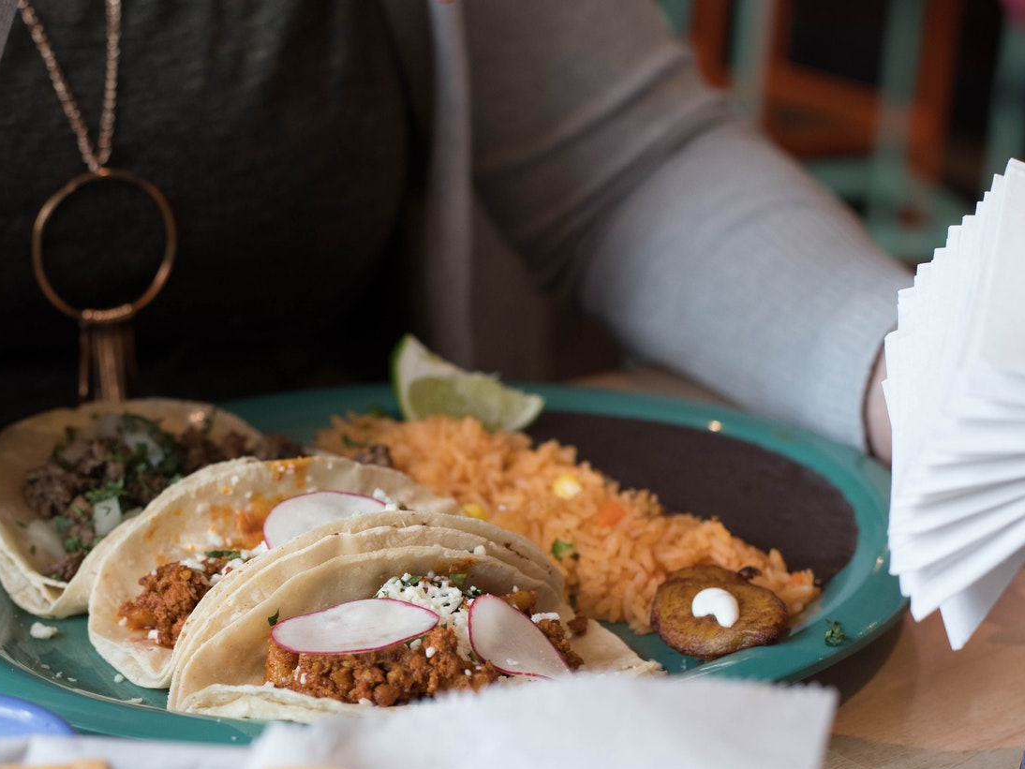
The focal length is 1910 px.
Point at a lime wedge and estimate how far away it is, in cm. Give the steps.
Position in the image: (455, 391)
Endpoints: (393, 369), (535, 418)
Span in the image = sqrt((535 - 393)^2 + (418 - 369)^2) = 150 px
Actual span ≈ 5.5 cm
Distance = focal length * actual span / span in the image = 1910 * 5.5 / 150 = 70.0 cm
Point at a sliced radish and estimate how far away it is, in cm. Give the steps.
Position in the image: (353, 628)
Endpoints: (272, 637), (436, 617)
Span in the image = sqrt((436 - 272)^2 + (637 - 617)^2) = 165 px
Actual span ≈ 4.5 cm
Distance = focal length * actual span / span in the image = 1910 * 4.5 / 165 = 52.1 cm
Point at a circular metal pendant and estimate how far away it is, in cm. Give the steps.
Position in the image: (158, 272)
Endpoints: (81, 322), (128, 171)
Span in the image = sqrt((128 - 81)^2 + (322 - 171)^2) = 158 px
Actual span ≈ 5.8 cm
Distance = focal length * actual span / span in the image = 1910 * 5.8 / 158 = 70.1 cm
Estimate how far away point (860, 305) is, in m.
0.698
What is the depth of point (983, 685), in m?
0.518
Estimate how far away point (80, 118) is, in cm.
67.3
